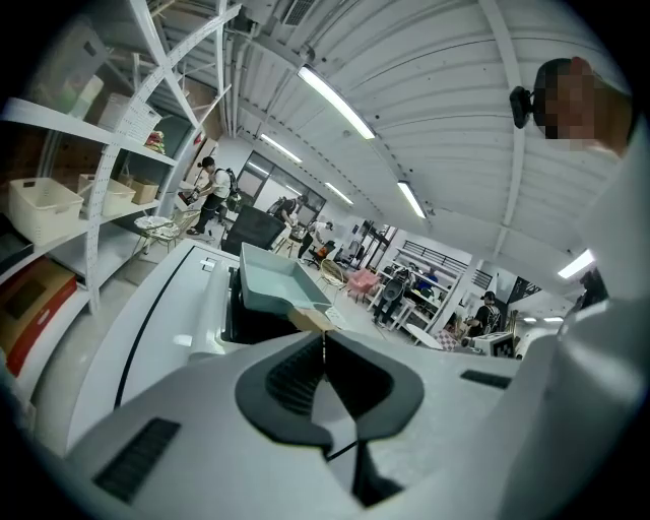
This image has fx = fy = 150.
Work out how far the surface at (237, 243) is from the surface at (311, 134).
302 cm

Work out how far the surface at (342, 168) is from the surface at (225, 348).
445 cm

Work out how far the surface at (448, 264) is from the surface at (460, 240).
76 cm

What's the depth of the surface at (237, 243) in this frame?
150 cm

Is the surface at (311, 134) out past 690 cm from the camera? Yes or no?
no

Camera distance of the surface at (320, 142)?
307 cm

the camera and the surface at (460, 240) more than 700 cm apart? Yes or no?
no

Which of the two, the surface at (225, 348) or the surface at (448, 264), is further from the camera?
the surface at (448, 264)

